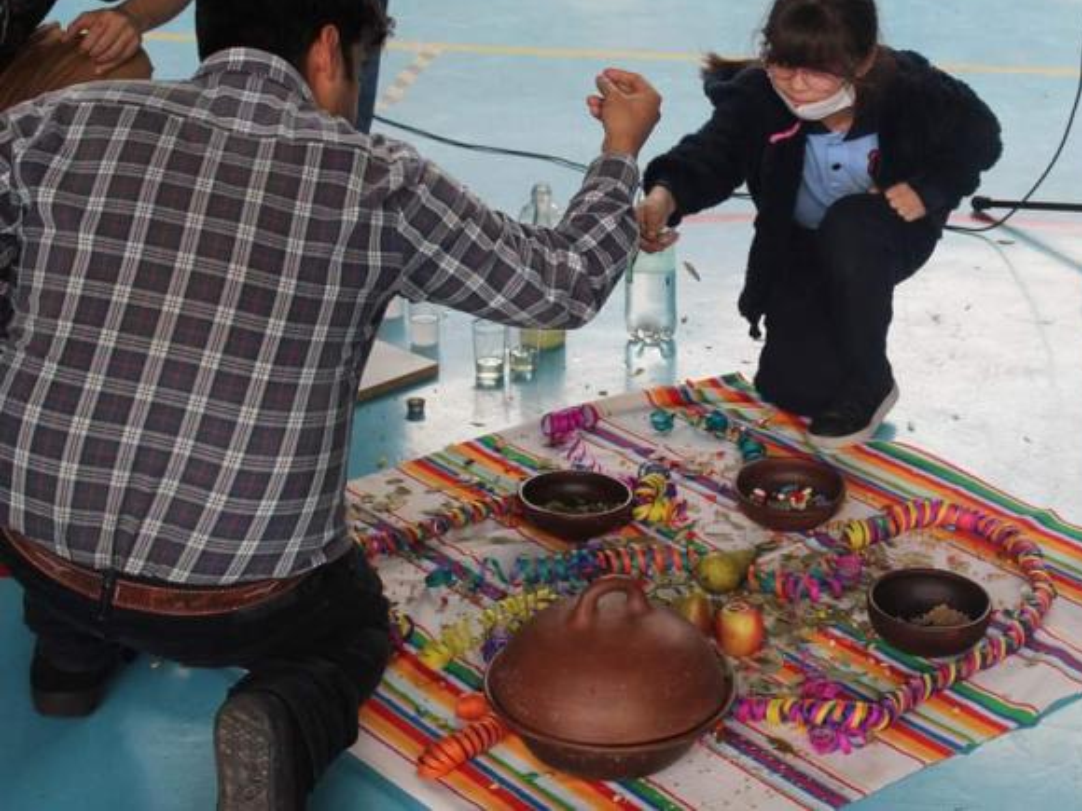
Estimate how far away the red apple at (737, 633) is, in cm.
280.3
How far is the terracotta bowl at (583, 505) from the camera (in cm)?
318.8
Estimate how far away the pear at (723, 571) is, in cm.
299.8
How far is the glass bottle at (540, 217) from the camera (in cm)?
411.7
